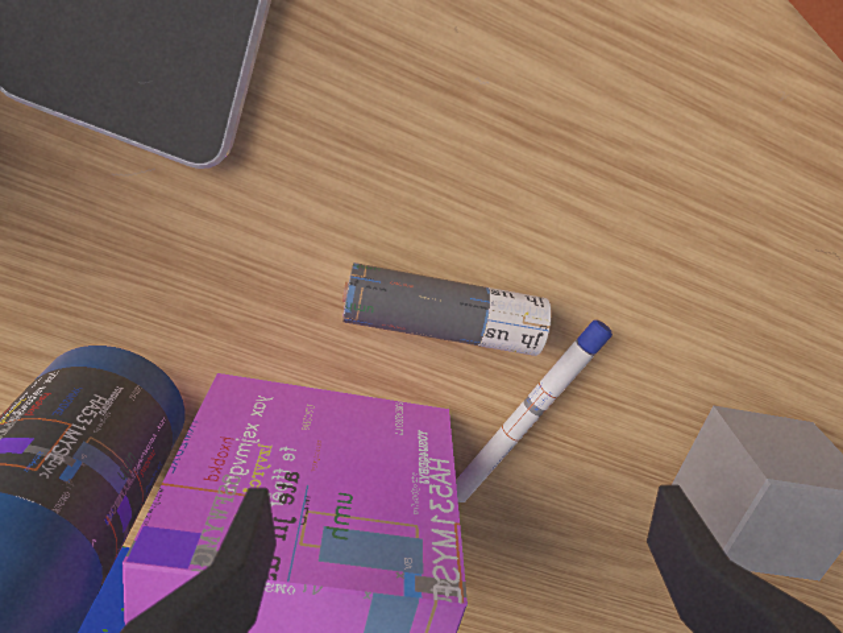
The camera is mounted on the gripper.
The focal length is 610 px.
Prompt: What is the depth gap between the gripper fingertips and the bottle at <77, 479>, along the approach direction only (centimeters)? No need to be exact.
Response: Approx. 4 centimeters

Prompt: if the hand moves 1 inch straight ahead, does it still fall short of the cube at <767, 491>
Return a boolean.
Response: True

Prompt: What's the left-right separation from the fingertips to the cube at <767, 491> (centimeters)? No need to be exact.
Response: 11 centimeters right

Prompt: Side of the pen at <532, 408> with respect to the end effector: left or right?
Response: Right

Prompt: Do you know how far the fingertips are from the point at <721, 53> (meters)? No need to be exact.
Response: Approx. 0.16 meters

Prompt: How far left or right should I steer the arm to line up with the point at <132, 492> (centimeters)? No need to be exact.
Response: 10 centimeters left

